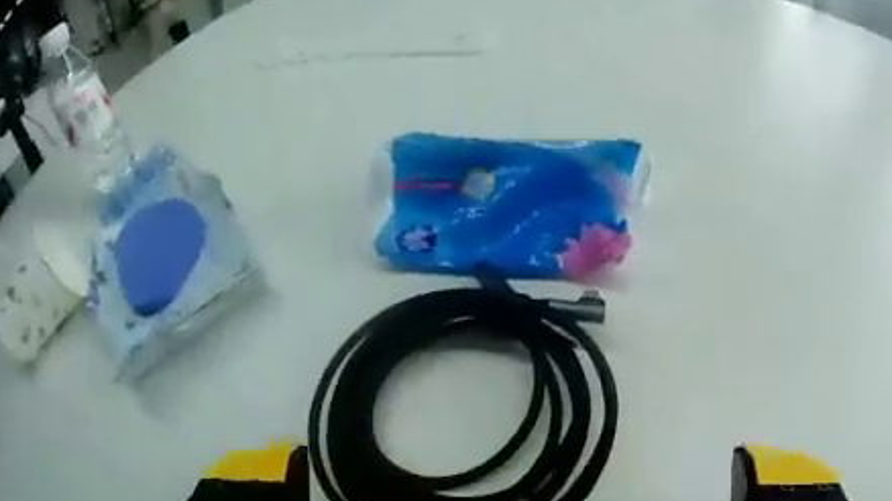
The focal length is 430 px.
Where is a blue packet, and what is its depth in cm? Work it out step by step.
Location: (516, 208)
Endpoints: (391, 202), (625, 211)
Size in pixels = √((625 - 391)² + (211 - 202)²) = 234 px
True size ≈ 12.2 cm
Distance = focal length · true size / size in pixels = 430 · 12.2 / 234 = 22.4 cm
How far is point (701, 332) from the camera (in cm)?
18.2
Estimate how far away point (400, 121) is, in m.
0.306
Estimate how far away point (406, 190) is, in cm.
22.5
